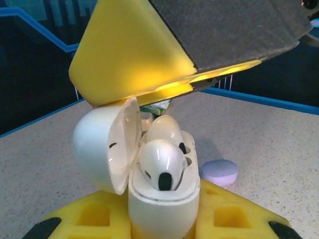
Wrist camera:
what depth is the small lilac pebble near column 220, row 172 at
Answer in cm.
The small lilac pebble near column 220, row 172 sits about 36.8 centimetres away.

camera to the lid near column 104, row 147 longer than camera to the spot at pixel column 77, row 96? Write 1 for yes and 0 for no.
0

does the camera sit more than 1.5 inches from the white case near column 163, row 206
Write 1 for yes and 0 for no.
1

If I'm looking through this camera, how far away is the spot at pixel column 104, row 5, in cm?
Somewhere near 6.0 centimetres.

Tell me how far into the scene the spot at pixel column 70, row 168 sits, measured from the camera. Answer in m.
About 0.420 metres from the camera.

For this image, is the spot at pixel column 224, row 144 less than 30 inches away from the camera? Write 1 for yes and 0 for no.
1

